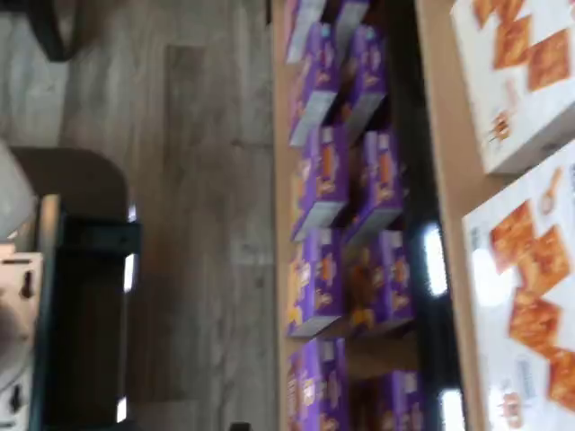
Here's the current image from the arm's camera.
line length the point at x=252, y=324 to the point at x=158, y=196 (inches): 13
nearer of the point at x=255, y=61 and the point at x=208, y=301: point at x=208, y=301
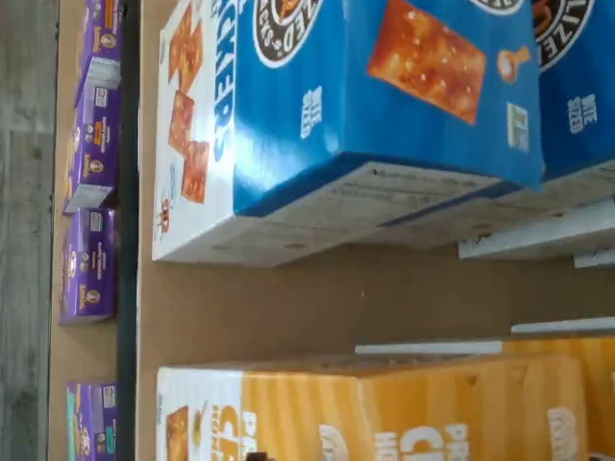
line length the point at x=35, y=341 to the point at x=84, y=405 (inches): 10
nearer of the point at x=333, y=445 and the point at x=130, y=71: point at x=333, y=445
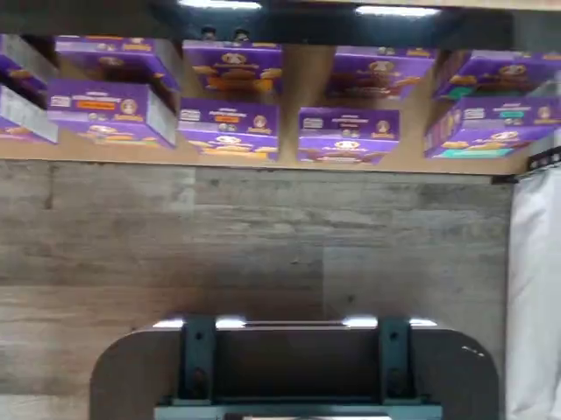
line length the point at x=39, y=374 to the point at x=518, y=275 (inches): 35
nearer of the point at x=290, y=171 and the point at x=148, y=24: point at x=148, y=24
